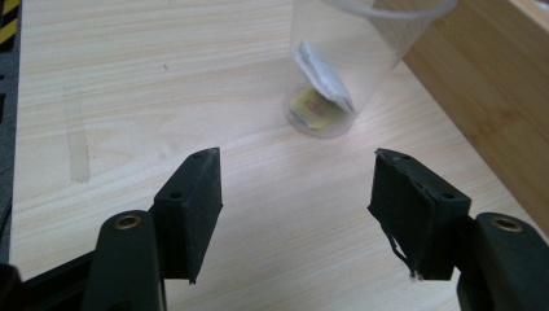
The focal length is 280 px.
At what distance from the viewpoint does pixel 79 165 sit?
158 millimetres

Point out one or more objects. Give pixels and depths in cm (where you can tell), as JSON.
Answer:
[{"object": "clear plastic cup", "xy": [350, 66]}, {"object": "tea bag", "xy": [320, 71], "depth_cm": 13.0}]

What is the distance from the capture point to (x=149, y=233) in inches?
2.46

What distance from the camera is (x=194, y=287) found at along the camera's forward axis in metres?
0.134

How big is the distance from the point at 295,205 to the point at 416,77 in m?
0.148

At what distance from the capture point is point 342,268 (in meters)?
0.145

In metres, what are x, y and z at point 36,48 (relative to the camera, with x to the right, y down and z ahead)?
(-0.168, -0.076, 0.197)

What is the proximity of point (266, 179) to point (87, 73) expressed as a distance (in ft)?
0.472

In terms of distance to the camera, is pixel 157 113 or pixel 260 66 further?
pixel 260 66

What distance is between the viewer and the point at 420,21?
100 mm

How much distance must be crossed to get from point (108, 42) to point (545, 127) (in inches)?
11.21

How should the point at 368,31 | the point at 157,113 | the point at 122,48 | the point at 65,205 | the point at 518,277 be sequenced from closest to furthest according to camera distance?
the point at 518,277
the point at 368,31
the point at 65,205
the point at 157,113
the point at 122,48

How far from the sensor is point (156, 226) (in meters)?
0.070

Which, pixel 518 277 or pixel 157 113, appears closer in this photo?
pixel 518 277

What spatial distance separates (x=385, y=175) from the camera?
0.094 m

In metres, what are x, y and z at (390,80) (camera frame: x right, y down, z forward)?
(0.089, -0.058, 0.217)

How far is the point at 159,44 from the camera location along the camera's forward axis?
211 millimetres

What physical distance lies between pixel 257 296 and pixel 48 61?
206mm
